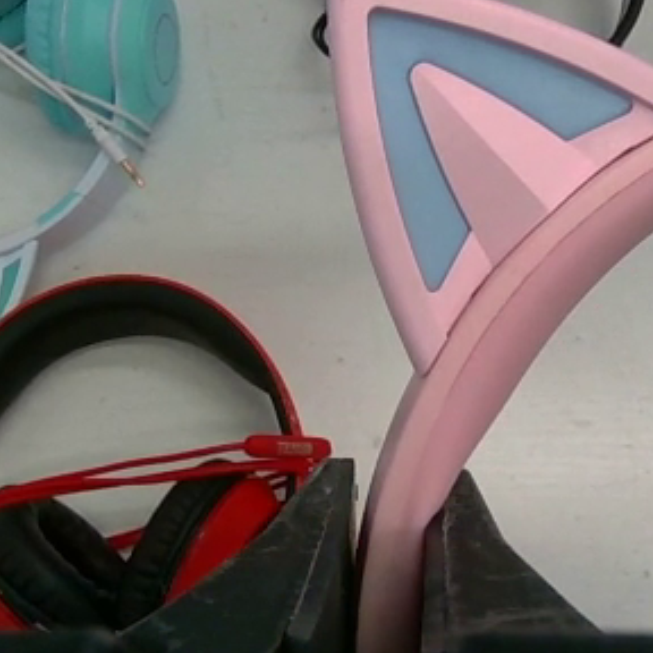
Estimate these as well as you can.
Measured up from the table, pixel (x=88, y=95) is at 57 millimetres.
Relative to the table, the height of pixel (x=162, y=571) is 85 millimetres.
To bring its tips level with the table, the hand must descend 280 millimetres.
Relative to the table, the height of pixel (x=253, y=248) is 0 millimetres.
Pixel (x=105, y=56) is 66 millimetres above the table.
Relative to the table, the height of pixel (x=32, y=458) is 0 millimetres.
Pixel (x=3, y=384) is 19 millimetres above the table.
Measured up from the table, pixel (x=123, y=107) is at 48 millimetres.
